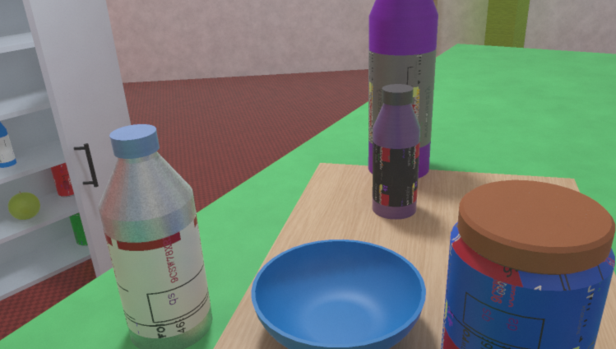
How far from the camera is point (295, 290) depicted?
434mm

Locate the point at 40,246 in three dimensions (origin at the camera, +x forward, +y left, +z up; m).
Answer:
(1.724, 0.871, -0.235)

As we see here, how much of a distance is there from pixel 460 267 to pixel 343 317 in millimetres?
167

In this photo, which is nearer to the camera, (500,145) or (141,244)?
(141,244)

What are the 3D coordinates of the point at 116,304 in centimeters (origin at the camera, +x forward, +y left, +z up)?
(44.8, 16.2, -11.1)

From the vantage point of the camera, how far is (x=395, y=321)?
399 millimetres

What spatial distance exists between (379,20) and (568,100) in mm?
474

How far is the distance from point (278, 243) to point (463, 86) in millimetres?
608

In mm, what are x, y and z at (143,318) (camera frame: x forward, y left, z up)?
(380, 118, -104)

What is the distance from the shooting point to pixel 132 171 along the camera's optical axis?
34.8cm

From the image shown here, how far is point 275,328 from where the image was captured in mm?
353

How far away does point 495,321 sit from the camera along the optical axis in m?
0.257

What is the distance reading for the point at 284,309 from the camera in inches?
16.40

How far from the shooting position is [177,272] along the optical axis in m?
0.370

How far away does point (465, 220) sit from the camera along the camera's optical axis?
0.263 meters

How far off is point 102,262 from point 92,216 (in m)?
0.135

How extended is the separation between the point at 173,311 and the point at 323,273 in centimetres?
13.0

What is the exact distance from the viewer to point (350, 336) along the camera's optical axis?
15.51 inches

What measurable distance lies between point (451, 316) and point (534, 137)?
0.531m
